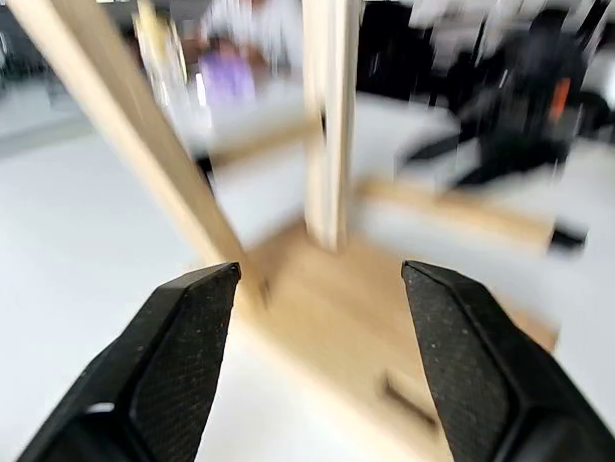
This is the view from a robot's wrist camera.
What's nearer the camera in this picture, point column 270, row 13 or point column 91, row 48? point column 91, row 48
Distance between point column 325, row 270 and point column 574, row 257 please 0.263 metres
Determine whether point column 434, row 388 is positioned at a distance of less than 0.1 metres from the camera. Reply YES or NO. YES
